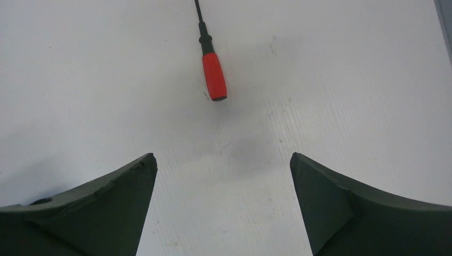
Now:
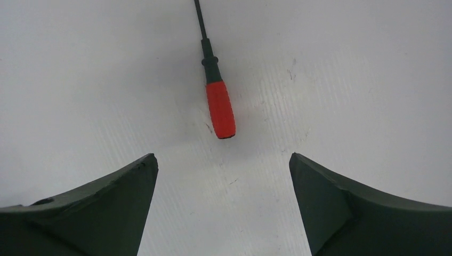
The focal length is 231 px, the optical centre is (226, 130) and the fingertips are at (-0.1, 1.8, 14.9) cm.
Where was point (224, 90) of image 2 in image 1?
[217, 60]
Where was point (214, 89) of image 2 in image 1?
[208, 60]
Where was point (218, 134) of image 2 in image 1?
[211, 95]
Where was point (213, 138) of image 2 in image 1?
[209, 104]
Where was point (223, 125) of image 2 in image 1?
[215, 87]
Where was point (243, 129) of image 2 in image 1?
[235, 96]
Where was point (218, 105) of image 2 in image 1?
[211, 71]
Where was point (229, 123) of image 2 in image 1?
[221, 85]
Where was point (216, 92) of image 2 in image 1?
[210, 61]
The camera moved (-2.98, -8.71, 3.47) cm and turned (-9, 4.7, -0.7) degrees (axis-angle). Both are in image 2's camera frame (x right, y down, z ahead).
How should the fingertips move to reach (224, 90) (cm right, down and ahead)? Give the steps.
In image 1: (217, 60)
Lens distortion: small
Corrected for the turn = (217, 60) rotated by (9, -4.7, 0.7) degrees = (198, 17)
Disparity in y = 17 − 90 = -73 px
Pixels from centre = 17 − 130 = -113 px
Depth = (focal length × move down − pixels from centre × move ahead) / disparity = (231 × (-8.71) − (-113) × 3.47) / (-73) = (-2012.01 − (-392.11)) / (-73) = -1619.9 / (-73) = 22.2 cm
Right of the camera = (x − centre x) × depth / focal length = (224 − 226) × 22.2 / 231 = -0.2 cm
Down from the camera = (y − centre y) × depth / focal length = (90 − 130) × 22.2 / 231 = -3.8 cm
Offset = (right, down, depth) − fingertips = (-0.2, -3.8, 22.2) − (-0.1, 1.8, 14.9) = (-0.1, -5.6, 7.3) cm
Between the fingers? no
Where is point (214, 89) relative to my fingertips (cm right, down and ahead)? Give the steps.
In image 1: (208, 60)
Lens distortion: small
Corrected for the turn = (208, 60) rotated by (9, -4.7, 0.7) degrees = (188, 17)
Disparity in y = 17 − 89 = -72 px
Pixels from centre = 17 − 130 = -113 px
Depth = (focal length × move down − pixels from centre × move ahead) / disparity = (231 × (-8.71) − (-113) × 3.47) / (-72) = (-2012.01 − (-392.11)) / (-72) = -1619.9 / (-72) = 22.5 cm
Right of the camera = (x − centre x) × depth / focal length = (214 − 226) × 22.5 / 231 = -1.2 cm
Down from the camera = (y − centre y) × depth / focal length = (89 − 130) × 22.5 / 231 = -4.0 cm
Offset = (right, down, depth) − fingertips = (-1.2, -4.0, 22.5) − (-0.1, 1.8, 14.9) = (-1.1, -5.8, 7.6) cm
Between the fingers? no
